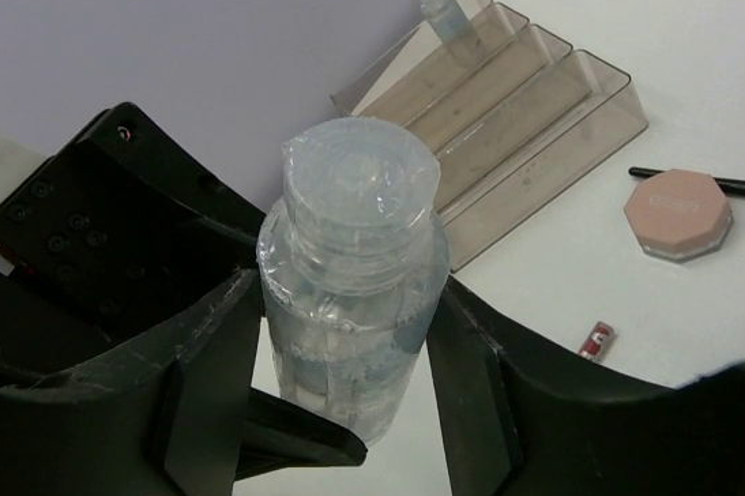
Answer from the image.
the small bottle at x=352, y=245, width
4 cm
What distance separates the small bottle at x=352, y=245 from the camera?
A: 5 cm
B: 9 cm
B
